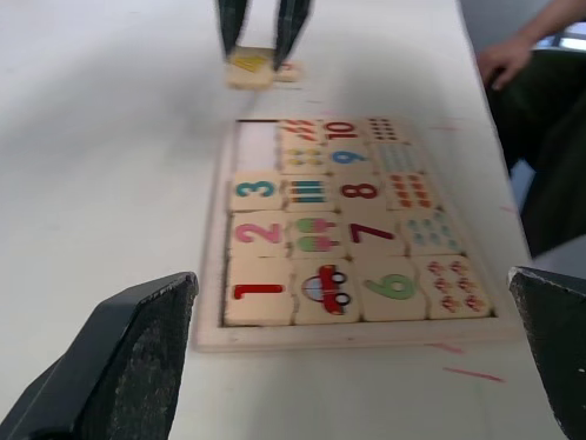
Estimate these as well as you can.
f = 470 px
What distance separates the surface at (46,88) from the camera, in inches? 14.3 in, roughly.
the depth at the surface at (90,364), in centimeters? 6.1 cm.
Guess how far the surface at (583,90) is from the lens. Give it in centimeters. Roughly 89.0 cm from the viewpoint.
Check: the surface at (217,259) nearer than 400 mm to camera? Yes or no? Yes.
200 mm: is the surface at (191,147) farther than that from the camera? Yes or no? Yes.
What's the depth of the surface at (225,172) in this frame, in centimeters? It's 27.1 cm away.
